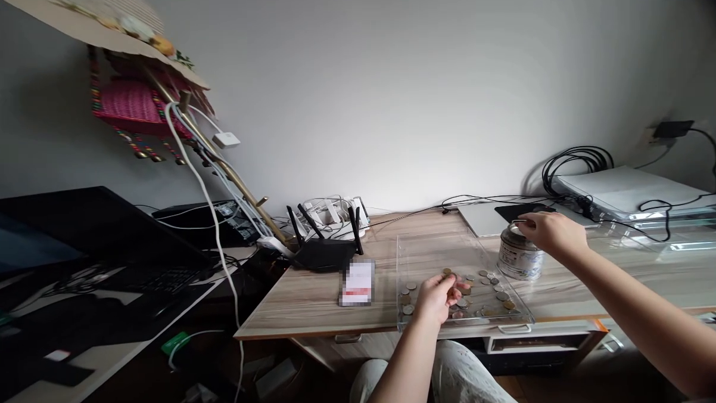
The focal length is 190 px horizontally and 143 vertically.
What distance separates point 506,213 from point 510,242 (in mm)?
355

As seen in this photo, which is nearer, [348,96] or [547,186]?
[547,186]

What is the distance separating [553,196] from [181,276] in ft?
4.80

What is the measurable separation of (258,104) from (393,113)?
850 millimetres

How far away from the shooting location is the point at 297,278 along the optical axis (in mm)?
581

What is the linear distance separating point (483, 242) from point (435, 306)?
0.33 meters

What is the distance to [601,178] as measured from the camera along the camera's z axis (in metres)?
0.53

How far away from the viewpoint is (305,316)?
453mm

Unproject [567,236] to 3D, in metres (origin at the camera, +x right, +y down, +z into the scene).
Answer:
(0.328, 0.073, 0.231)

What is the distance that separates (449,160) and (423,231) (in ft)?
2.08

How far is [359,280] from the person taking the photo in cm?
51.6

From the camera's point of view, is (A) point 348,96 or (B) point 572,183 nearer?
(B) point 572,183

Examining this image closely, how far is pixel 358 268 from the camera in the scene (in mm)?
561

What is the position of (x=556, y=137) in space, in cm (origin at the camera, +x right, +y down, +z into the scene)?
(88.1, -38.2, 68.3)

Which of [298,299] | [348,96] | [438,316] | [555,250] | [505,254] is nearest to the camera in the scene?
[555,250]

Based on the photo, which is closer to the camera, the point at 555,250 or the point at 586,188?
the point at 555,250

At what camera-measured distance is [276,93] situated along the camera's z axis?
1296mm

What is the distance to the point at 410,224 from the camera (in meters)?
0.73

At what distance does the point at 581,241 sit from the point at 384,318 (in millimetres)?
411

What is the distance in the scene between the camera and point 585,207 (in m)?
0.49

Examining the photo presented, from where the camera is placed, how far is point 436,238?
589 millimetres

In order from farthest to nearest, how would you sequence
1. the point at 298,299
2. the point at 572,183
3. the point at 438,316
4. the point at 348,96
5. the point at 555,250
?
the point at 348,96
the point at 572,183
the point at 298,299
the point at 438,316
the point at 555,250

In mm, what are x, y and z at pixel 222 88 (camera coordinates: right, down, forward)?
(-796, -912, 1376)
